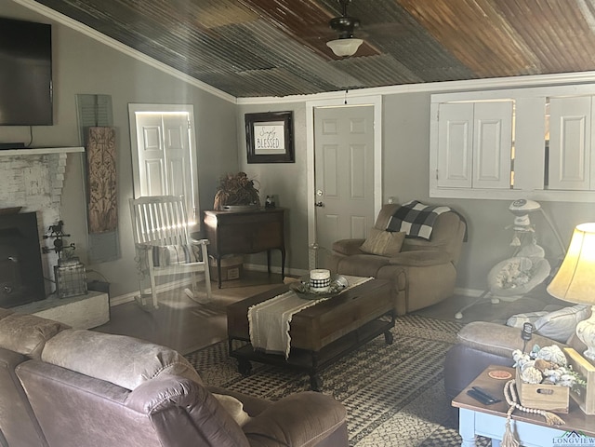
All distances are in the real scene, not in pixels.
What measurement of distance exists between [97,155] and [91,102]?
491 mm

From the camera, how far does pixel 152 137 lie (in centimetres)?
636

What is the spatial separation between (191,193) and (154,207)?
72cm

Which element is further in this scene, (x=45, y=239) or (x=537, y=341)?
(x=45, y=239)

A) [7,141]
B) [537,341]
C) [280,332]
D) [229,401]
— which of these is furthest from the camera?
[7,141]

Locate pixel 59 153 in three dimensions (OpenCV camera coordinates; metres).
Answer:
(-2.07, -0.61, 5.34)

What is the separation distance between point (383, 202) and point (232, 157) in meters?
2.01

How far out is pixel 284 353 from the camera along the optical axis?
12.6 ft

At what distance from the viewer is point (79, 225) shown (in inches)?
223

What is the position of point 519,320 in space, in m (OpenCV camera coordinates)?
(1.18, 0.52, 3.26)

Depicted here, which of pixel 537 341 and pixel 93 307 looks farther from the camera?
pixel 93 307

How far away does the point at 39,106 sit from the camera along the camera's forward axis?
509 centimetres

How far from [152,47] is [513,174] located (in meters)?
3.59

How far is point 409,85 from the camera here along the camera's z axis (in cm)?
603

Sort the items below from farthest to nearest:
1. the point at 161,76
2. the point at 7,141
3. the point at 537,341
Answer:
the point at 161,76 > the point at 7,141 > the point at 537,341

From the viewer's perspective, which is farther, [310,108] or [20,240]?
[310,108]

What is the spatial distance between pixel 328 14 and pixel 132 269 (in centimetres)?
318

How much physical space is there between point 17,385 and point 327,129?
4974 mm

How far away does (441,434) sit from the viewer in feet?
10.6

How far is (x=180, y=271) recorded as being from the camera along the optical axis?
5844 mm

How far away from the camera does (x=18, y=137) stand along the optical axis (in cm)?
512

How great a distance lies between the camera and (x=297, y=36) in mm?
5270

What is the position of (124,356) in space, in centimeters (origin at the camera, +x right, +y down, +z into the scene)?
(-54, 41, 192)
